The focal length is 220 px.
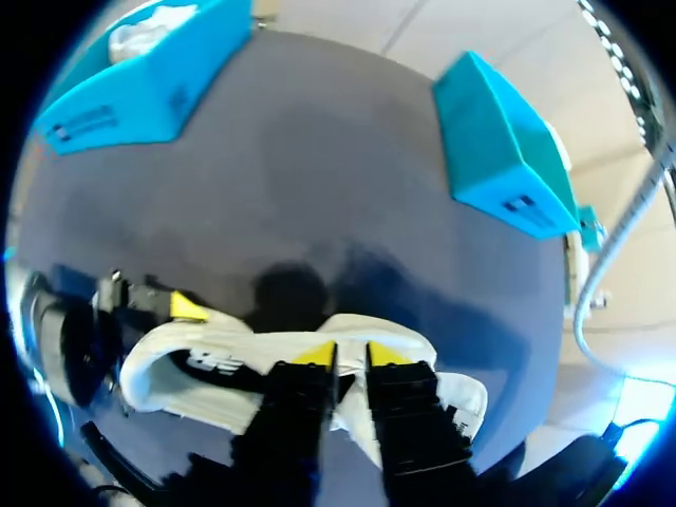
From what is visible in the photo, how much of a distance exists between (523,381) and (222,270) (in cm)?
65.1

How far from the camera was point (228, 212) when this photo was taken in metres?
0.206

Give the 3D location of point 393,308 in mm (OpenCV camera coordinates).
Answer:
(49, 59, 260)

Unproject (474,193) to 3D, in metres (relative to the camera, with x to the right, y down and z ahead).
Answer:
(0.186, -0.101, 0.293)

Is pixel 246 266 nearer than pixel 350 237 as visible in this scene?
Yes

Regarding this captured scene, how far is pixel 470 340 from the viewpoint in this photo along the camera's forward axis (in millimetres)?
303

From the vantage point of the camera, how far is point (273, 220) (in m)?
0.223

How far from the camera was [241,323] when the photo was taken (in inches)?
7.50

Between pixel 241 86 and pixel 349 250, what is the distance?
11.48 inches

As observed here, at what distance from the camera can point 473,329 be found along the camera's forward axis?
0.308 m

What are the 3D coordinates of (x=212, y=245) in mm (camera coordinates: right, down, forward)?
(-144, -15, 197)

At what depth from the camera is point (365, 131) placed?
0.917 feet

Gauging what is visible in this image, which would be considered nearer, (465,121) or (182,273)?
(182,273)

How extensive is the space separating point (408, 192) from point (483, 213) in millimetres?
172

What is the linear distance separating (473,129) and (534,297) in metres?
0.416

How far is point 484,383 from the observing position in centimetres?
31.0

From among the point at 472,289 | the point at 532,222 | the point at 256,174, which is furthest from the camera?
the point at 532,222

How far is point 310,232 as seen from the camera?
236 mm

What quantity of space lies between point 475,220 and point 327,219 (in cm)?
25.8

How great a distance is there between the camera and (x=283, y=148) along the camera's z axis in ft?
0.769

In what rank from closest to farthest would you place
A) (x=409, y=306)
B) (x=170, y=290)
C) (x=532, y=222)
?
(x=170, y=290), (x=409, y=306), (x=532, y=222)

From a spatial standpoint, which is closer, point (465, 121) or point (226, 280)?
point (226, 280)

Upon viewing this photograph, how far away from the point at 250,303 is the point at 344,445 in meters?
0.217
